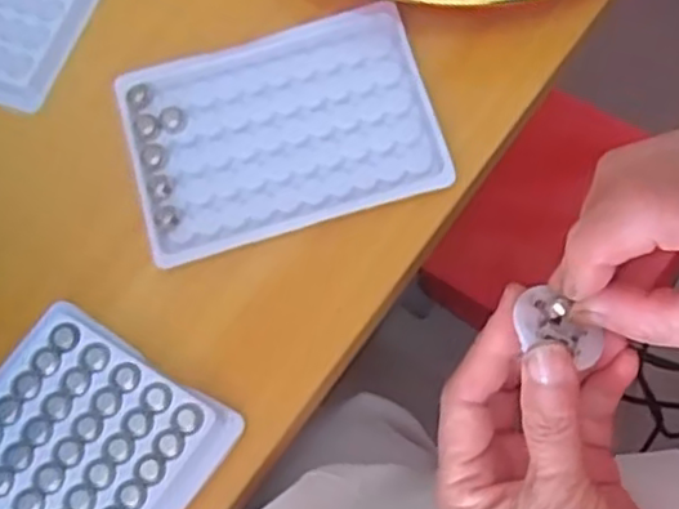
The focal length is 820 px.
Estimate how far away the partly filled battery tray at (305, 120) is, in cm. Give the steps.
Edges: (135, 176), (427, 90)
Actual size ≈ 13.2 cm
Apparent size = sqrt((427 - 135)^2 + (176 - 90)^2) = 304 px
Distance from the camera = focal length * actual size / apparent size = 820 * 13.2 / 304 = 35.6 cm
